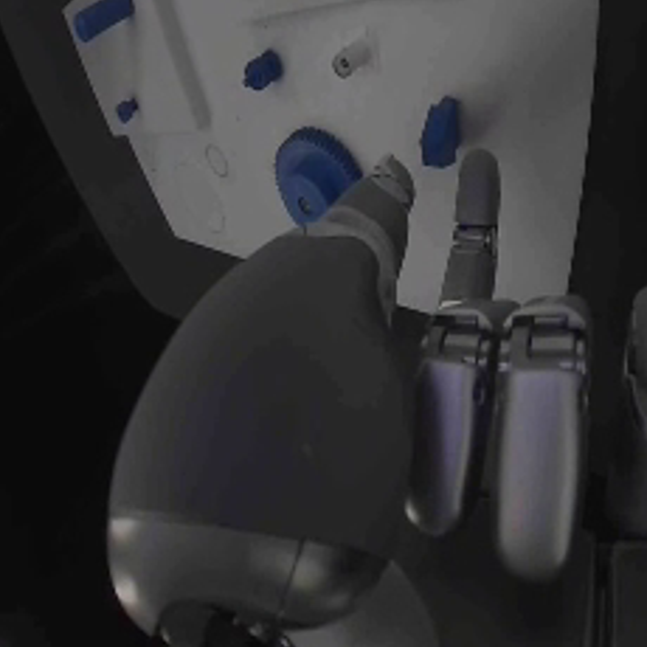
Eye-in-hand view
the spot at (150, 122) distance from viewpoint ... 0.27 metres
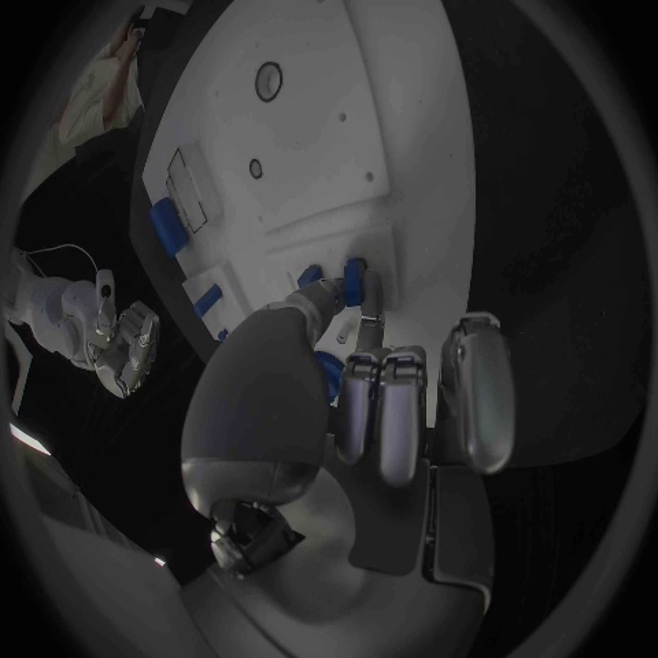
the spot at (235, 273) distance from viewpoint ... 0.20 metres
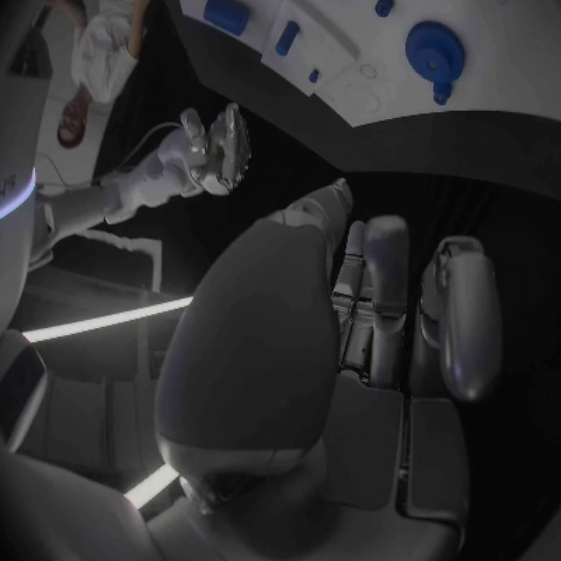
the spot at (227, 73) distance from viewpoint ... 0.36 metres
